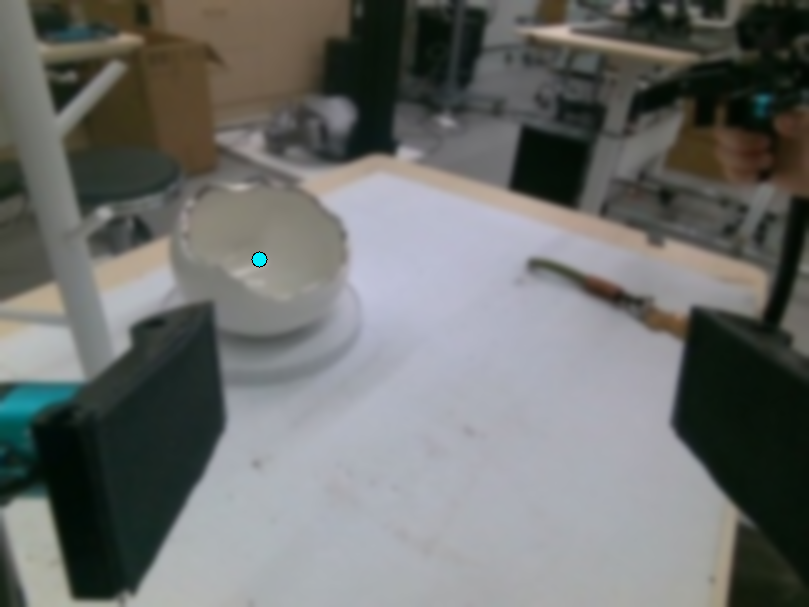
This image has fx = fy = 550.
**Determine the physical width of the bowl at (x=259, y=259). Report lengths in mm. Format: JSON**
{"answer_mm": 131}

